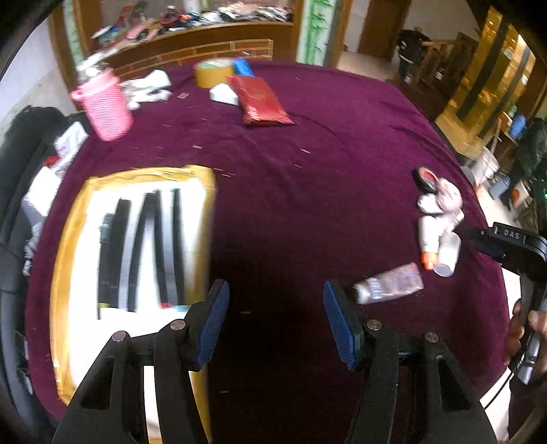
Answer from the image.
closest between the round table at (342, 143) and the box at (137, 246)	box
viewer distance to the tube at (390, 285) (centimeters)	20
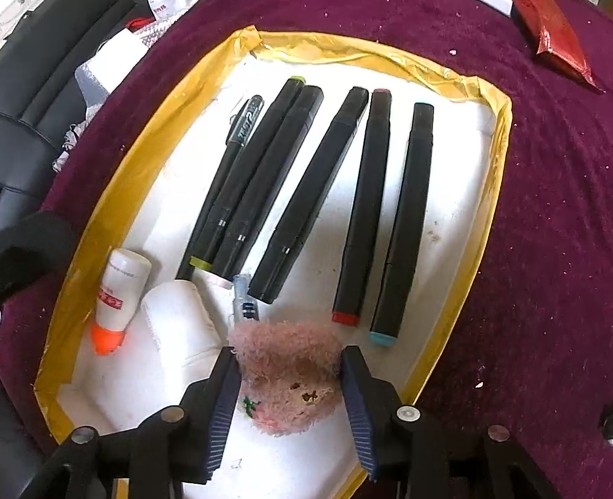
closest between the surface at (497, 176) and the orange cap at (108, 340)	surface at (497, 176)
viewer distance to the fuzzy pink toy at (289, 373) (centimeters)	11
